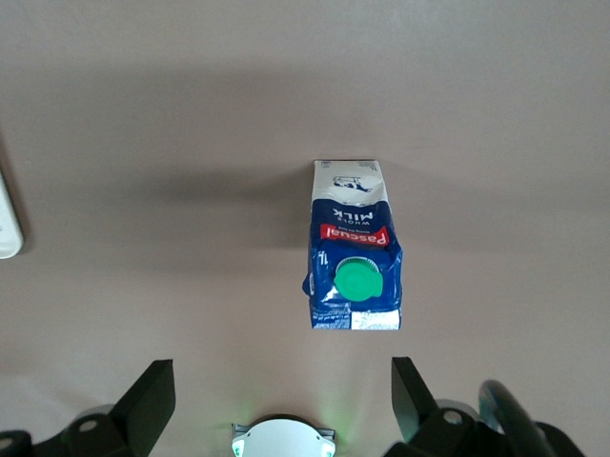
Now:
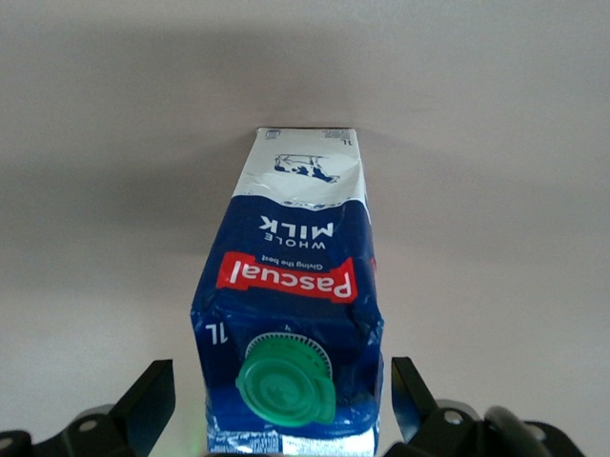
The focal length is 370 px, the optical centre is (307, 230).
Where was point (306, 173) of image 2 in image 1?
[352, 187]
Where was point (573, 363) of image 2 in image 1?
[543, 331]
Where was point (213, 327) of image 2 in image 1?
[321, 255]
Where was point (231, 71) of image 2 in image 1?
[299, 126]
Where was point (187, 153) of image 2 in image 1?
[266, 177]
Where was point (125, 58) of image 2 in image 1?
[233, 119]
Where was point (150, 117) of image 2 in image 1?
[244, 154]
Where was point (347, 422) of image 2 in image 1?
[385, 304]
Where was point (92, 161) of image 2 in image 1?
[203, 183]
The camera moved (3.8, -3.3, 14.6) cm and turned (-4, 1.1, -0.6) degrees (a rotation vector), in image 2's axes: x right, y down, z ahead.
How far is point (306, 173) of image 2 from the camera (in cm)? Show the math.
In image 1: (352, 187)
Lens distortion: small
Corrected for the turn = (352, 187) rotated by (4, -1.1, 0.6) degrees = (346, 161)
Disparity in x = 346 - 306 = 40 px
Pixels from centre = 346 - 307 = 39 px
Depth = (focal length · move right - pixels from centre · move ahead) / disparity = (370 · 3.8 - 39 · 14.6) / 40 = (1406 - 569.4) / 40 = 836.6 / 40 = 20.9 cm
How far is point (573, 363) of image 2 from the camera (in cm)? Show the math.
In image 1: (543, 331)
Lens distortion: small
Corrected for the turn = (543, 331) rotated by (4, -1.1, 0.6) degrees = (528, 305)
Disparity in y = 305 - 363 = -58 px
Pixels from centre = 305 - 230 = 75 px
Depth = (focal length · move down - pixels from centre · move ahead) / disparity = (370 · (-3.3) - 75 · 14.6) / (-58) = (-1221 - 1095) / (-58) = -2316 / (-58) = 39.9 cm
